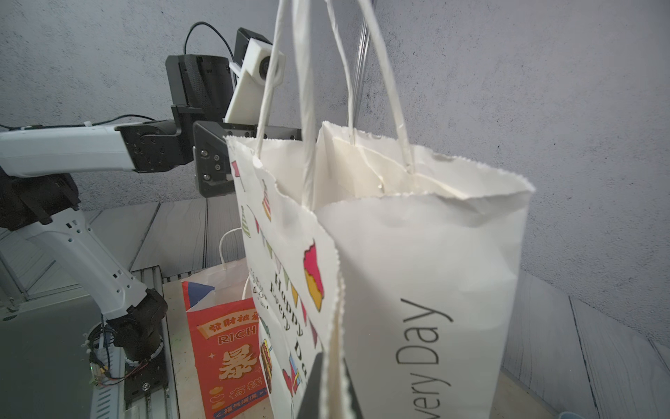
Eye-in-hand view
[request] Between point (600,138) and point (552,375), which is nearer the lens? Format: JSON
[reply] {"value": "point (600,138)"}
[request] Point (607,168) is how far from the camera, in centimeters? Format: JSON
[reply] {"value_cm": 44.3}
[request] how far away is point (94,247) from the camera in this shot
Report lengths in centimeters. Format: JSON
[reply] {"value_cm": 38.8}
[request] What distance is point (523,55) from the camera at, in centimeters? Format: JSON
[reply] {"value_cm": 50.6}
